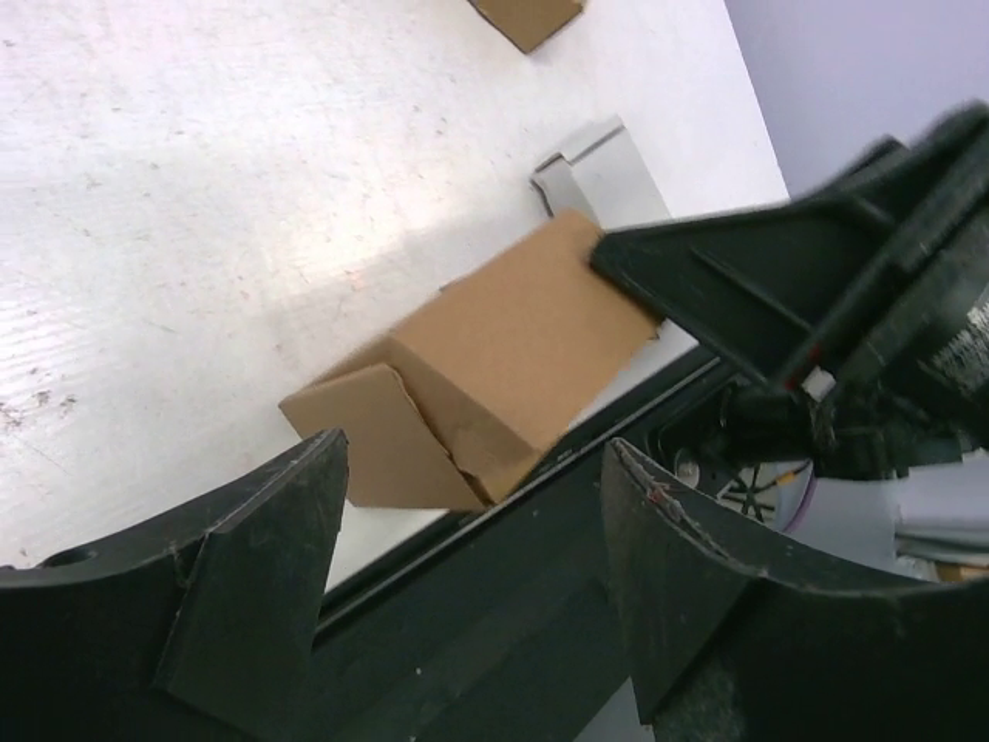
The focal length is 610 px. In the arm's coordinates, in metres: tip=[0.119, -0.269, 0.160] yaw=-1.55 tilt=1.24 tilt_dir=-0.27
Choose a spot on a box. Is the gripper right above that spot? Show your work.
Box: pixel (455, 402)
Spot straight below the gripper: (265, 481)
Offset right in the picture ≈ 0.013 m
Offset up in the picture ≈ 0.017 m
Picture right, in the arm's axes = (cos(yaw), sin(yaw)) = (cos(-1.55), sin(-1.55)) = (0.021, -1.000)
Picture up, in the arm's axes = (-sin(yaw), cos(yaw)) = (1.000, 0.021)
Move = offset right × picture right + offset up × picture up = 0.013 × (0.021, -1.000) + 0.017 × (1.000, 0.021) = (0.017, -0.013) m
Target = tip + move = (0.119, -0.269) + (0.017, -0.013) = (0.136, -0.282) m
Length of the move = √(0.017² + (-0.013)²) = 0.021 m
Lined up (within 0.02 m)? 0.021 ≥ 0.02, so no
